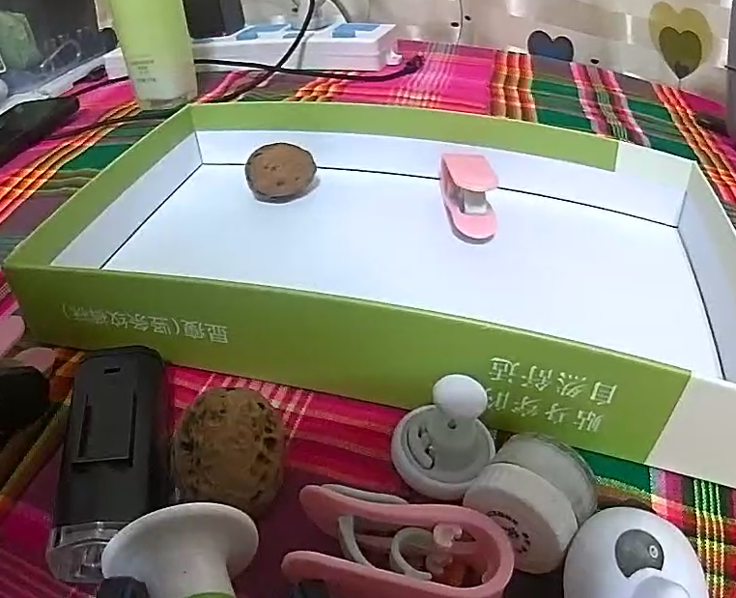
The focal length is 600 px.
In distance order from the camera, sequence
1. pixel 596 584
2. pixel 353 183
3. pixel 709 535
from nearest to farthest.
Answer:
pixel 596 584, pixel 709 535, pixel 353 183

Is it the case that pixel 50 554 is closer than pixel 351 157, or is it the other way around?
pixel 50 554

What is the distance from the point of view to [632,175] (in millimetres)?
248

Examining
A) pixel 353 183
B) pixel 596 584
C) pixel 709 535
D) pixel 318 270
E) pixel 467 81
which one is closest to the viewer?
pixel 596 584

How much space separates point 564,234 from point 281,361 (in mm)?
141

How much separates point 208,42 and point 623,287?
1.295ft

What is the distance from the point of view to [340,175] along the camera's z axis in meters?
0.28

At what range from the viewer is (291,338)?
0.16 metres

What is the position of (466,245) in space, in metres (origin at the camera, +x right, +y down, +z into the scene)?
(0.039, -0.022, 0.231)

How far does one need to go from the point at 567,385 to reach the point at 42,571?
0.14 meters

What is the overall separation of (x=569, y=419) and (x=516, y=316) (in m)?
0.06

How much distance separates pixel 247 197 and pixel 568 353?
0.17m

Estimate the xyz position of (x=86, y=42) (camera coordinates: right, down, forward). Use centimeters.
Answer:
(-29.1, -31.3, 58.8)

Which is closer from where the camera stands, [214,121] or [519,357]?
[519,357]

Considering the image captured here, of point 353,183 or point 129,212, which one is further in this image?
point 353,183

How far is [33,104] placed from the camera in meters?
0.41

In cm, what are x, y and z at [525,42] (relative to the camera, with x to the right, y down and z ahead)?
(16.1, -24.6, 51.9)

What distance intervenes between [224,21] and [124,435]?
1.443ft

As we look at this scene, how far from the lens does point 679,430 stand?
0.14 metres

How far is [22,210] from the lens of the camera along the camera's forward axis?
0.937ft

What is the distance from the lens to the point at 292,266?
0.726ft

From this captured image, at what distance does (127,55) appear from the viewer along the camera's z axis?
372 mm

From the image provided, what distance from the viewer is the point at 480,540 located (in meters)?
0.12
